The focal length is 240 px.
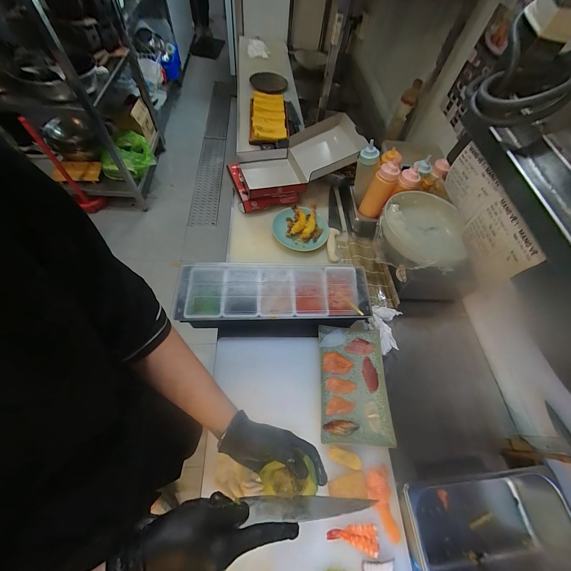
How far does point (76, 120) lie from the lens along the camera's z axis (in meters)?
1.656

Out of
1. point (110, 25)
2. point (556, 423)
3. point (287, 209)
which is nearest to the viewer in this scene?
point (556, 423)

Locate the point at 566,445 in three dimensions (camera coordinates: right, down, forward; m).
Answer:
(0.601, 0.342, 0.520)

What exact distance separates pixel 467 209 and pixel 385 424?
1.599 ft

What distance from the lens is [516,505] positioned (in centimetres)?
52.9

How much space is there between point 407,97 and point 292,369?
113.4 centimetres

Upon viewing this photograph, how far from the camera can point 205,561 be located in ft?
0.857

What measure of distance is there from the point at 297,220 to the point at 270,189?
0.448 feet

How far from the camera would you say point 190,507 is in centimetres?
29.2

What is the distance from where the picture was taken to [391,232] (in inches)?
24.81

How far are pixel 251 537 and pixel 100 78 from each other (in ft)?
6.817

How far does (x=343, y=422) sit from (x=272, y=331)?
0.880 feet

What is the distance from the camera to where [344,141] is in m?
0.883

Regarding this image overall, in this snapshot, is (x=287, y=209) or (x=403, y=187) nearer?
(x=403, y=187)

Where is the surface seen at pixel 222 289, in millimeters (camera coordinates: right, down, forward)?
(-156, 9, 603)

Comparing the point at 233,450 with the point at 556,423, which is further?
the point at 556,423

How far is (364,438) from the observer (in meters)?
0.536

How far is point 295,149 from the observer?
902 mm

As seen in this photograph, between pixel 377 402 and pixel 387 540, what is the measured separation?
0.780ft

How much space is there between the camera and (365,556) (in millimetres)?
451

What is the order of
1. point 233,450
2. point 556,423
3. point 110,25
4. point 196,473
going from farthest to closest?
point 110,25
point 556,423
point 196,473
point 233,450

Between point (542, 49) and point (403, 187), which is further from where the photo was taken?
point (403, 187)

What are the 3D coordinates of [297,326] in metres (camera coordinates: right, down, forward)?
(0.031, 0.110, 0.649)
